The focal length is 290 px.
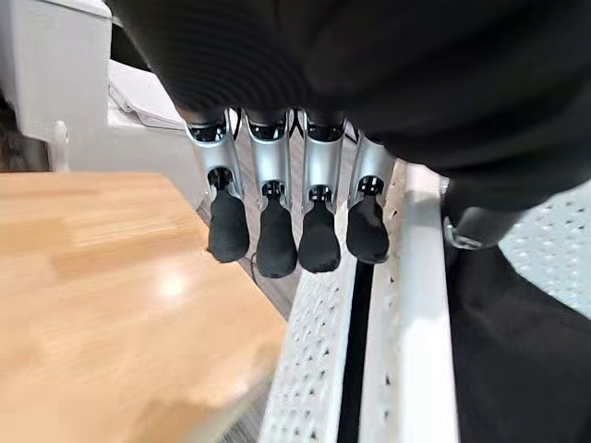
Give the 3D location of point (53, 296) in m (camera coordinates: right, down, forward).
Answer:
(-0.284, 0.068, 0.329)

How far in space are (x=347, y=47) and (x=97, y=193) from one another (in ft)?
1.729

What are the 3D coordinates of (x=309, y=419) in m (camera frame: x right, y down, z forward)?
(0.004, 0.097, 0.155)

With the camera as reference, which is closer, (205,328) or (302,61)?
(302,61)

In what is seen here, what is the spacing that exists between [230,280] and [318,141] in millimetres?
372

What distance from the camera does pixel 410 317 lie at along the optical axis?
0.382 ft

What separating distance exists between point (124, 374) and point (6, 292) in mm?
159

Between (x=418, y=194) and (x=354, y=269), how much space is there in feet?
0.176

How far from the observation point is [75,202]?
43.3cm

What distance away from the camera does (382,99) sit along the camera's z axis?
68 mm

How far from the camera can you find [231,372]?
1.168ft

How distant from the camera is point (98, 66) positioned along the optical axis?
0.613m

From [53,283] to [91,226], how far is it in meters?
0.107

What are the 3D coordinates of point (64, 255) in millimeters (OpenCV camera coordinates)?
(-305, 23, 370)

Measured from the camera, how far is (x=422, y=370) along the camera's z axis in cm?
10.6

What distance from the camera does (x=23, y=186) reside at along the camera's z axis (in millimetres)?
408

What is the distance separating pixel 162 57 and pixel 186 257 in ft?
1.361

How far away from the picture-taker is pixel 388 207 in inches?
6.31

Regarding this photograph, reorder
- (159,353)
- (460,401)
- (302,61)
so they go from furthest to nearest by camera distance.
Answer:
(159,353) > (460,401) > (302,61)

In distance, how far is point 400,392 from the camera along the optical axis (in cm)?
10.4

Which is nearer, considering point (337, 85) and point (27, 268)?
point (337, 85)

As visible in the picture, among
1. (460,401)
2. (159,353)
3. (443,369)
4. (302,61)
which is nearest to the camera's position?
(302,61)

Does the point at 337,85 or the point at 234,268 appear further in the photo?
the point at 234,268
